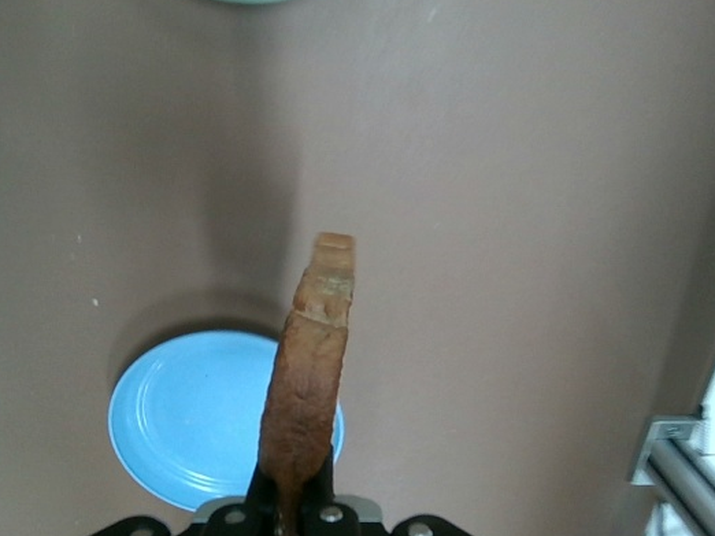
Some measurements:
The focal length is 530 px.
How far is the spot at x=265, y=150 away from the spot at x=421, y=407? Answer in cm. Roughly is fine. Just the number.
27
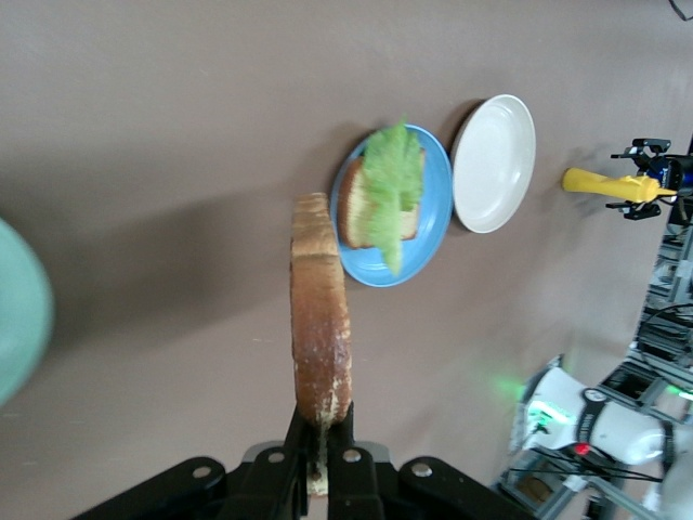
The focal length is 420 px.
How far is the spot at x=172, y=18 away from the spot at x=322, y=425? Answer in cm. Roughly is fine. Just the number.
34
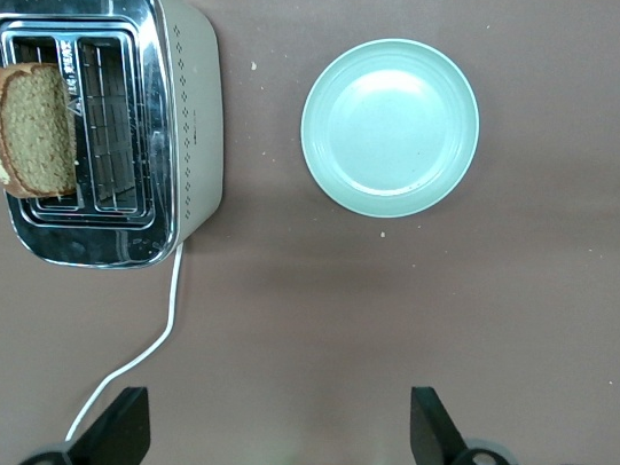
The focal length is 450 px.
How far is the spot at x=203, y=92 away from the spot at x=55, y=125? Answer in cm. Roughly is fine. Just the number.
14
